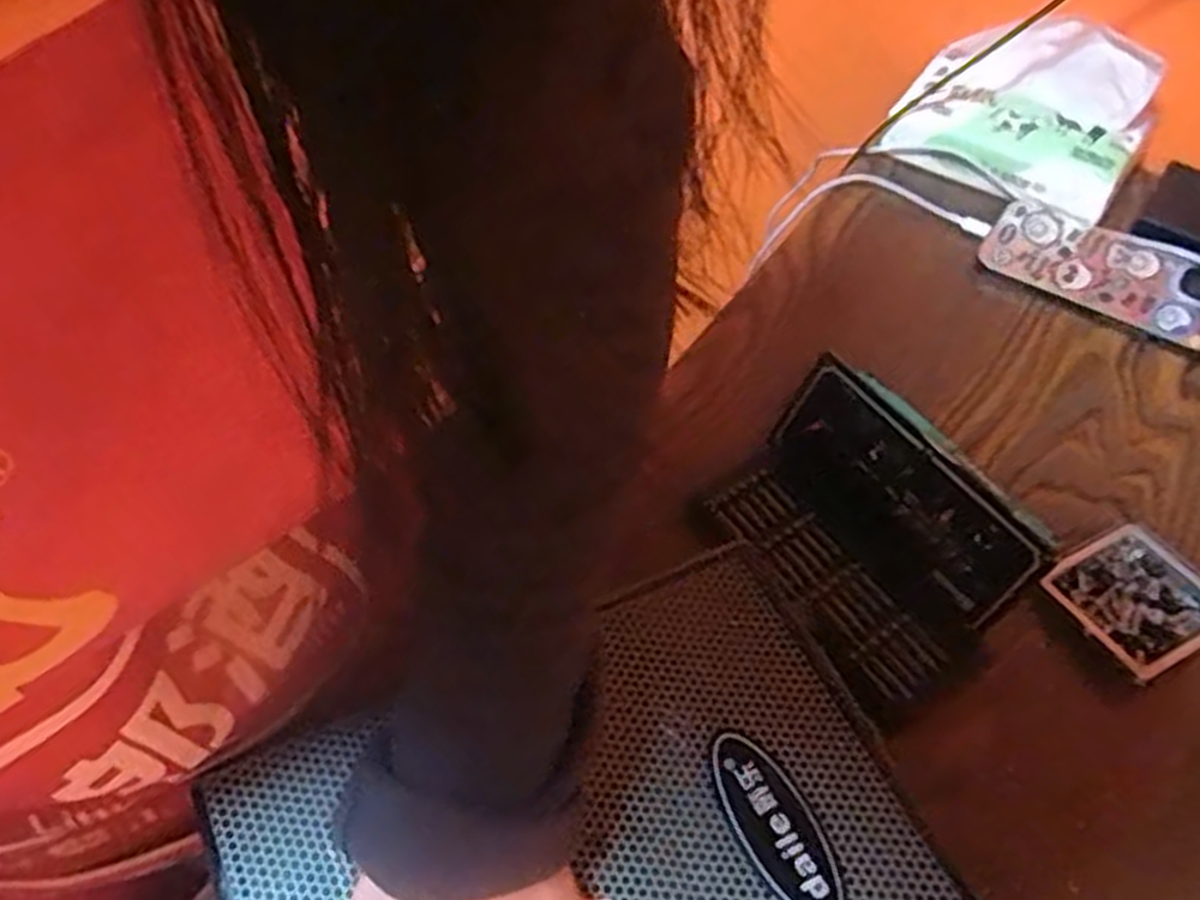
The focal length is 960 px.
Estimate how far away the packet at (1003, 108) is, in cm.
61.4
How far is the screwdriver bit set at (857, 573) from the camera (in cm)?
47.5
